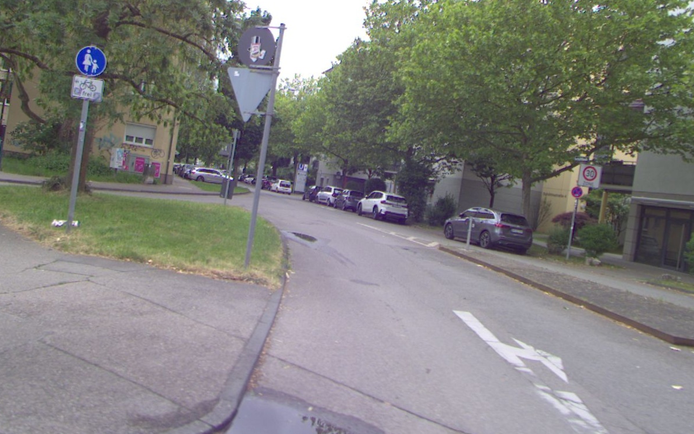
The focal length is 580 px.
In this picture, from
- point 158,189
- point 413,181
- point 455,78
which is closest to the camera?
point 455,78

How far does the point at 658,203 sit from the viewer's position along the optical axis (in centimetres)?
2634

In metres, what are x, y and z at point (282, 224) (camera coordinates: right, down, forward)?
(-2.33, 0.25, 20.58)

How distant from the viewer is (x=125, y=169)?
97.6 ft

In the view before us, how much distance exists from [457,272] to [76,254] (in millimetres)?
8567

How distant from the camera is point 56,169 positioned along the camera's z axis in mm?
27696

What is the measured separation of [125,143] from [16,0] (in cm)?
2390

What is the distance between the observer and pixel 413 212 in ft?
113

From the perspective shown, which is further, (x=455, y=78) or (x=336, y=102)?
(x=336, y=102)

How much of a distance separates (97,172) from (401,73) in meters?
16.7

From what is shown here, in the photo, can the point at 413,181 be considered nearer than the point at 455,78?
No

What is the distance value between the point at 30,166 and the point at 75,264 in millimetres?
24965

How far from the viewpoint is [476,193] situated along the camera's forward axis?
1714 inches

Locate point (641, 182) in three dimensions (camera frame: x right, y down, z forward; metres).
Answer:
(13.62, -1.57, 27.58)

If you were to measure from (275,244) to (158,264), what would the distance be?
521 cm

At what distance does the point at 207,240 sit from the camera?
10.5m

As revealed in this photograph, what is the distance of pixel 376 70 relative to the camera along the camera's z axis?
34.5 meters

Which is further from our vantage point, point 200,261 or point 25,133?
point 25,133

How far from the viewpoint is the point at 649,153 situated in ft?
83.6

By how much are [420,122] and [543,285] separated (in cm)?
1492

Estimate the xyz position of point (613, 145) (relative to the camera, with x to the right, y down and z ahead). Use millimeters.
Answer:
(10932, -2844, 24286)

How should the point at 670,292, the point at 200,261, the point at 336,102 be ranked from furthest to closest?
the point at 336,102
the point at 670,292
the point at 200,261

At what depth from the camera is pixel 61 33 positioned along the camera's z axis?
32.4 feet
